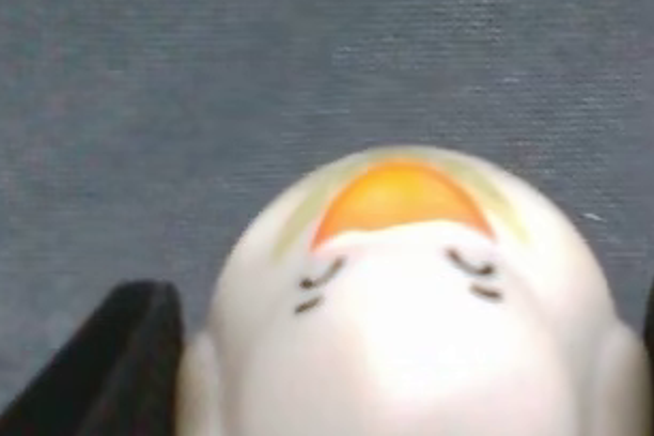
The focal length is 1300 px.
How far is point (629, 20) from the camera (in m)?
0.317
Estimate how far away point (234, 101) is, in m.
0.322
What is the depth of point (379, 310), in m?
0.101
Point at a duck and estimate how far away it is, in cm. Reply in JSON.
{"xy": [413, 375], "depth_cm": 9.8}
